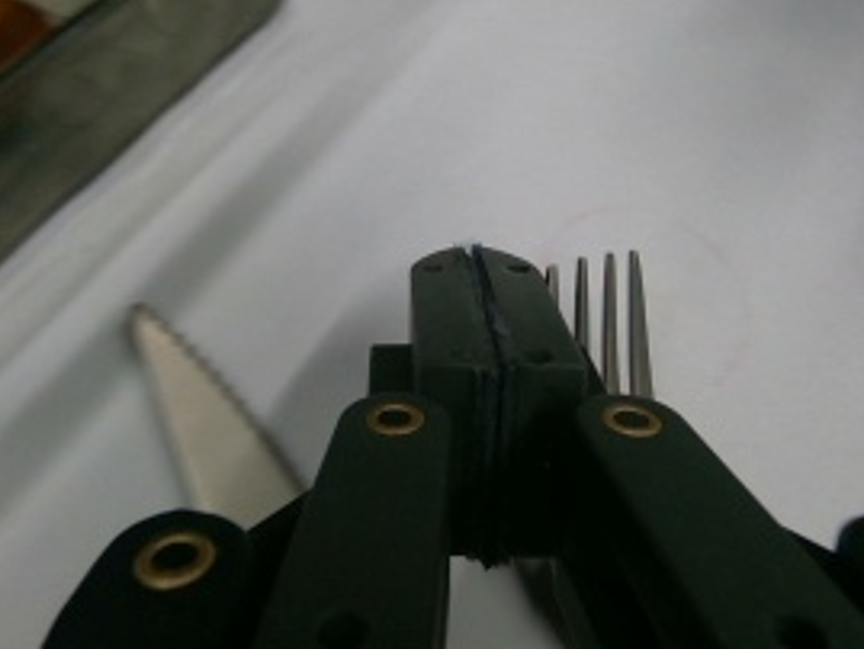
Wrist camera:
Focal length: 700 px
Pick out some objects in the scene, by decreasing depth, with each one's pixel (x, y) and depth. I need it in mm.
1. metal fork: [637, 332], 124 mm
2. serrated knife: [226, 461], 104 mm

